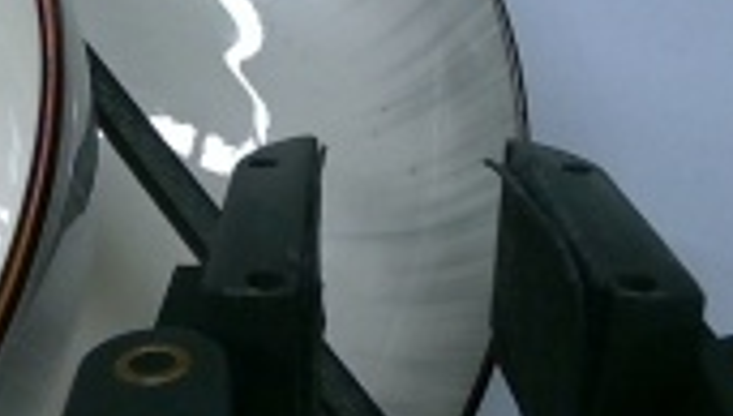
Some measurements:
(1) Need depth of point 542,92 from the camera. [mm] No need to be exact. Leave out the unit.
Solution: 166
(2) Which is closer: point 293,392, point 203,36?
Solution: point 293,392
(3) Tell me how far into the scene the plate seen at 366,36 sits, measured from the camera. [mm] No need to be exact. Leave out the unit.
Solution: 149
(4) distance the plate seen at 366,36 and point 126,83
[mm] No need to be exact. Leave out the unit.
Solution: 41
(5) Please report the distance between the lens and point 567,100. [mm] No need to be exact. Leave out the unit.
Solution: 166
